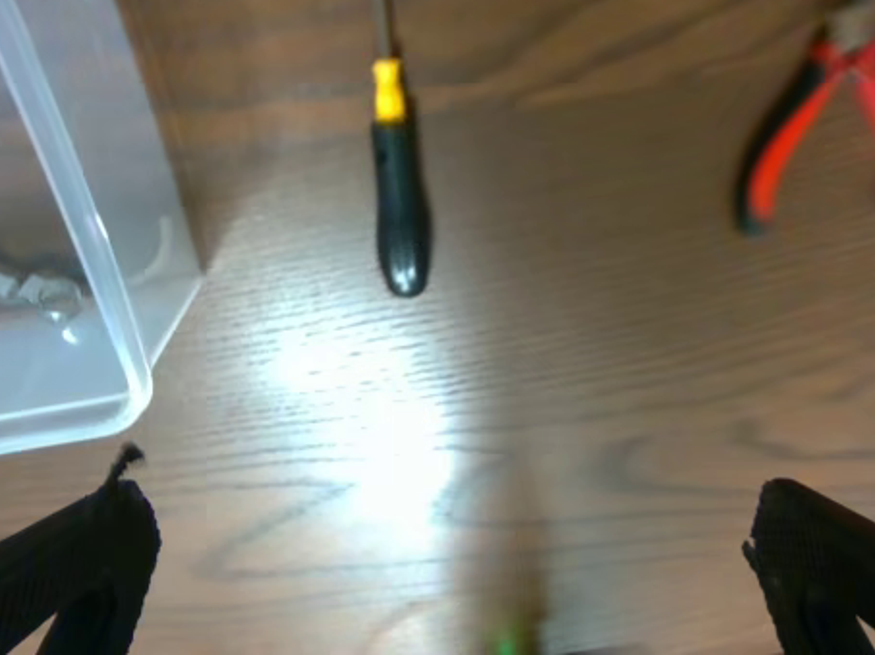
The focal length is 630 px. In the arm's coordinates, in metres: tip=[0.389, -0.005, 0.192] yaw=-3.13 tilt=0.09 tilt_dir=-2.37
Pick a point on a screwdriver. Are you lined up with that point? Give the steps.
Screwdriver: at (404, 227)
Spot straight below the gripper: (421, 232)
Offset right in the picture ~ -0.007 m
Offset up in the picture ~ 0.003 m
Picture right, in the arm's axes = (cos(yaw), sin(yaw)) = (cos(-3.13), sin(-3.13)) = (-1.000, -0.012)
Picture up, in the arm's axes = (-sin(yaw), cos(yaw)) = (0.012, -1.000)
Move = offset right * picture right + offset up * picture up = -0.007 * (-1.000, -0.012) + 0.003 * (0.012, -1.000) = (0.007, -0.003) m
Goal = tip + move = (0.389, -0.005) + (0.007, -0.003) = (0.396, -0.008) m
Length of the move = sqrt(0.007**2 + (-0.003)**2) = 0.008 m
Lined up (within 0.02 m)? 0.008 < 0.02, so yes
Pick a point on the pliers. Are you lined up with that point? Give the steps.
Pliers: at (846, 55)
Spot straight below the gripper: (421, 232)
Offset right in the picture ~ 0.173 m
Offset up in the picture ~ 0.073 m
Picture right, in the arm's axes = (cos(yaw), sin(yaw)) = (cos(-3.13), sin(-3.13)) = (-1.000, -0.012)
Picture up, in the arm's axes = (-sin(yaw), cos(yaw)) = (0.012, -1.000)
Move = offset right * picture right + offset up * picture up = 0.173 * (-1.000, -0.012) + 0.073 * (0.012, -1.000) = (-0.172, -0.075) m
Goal = tip + move = (0.389, -0.005) + (-0.172, -0.075) = (0.217, -0.080) m
Length of the move = sqrt((-0.172)**2 + (-0.075)**2) = 0.188 m
Lined up (within 0.02 m)? 0.188 >= 0.02, so no
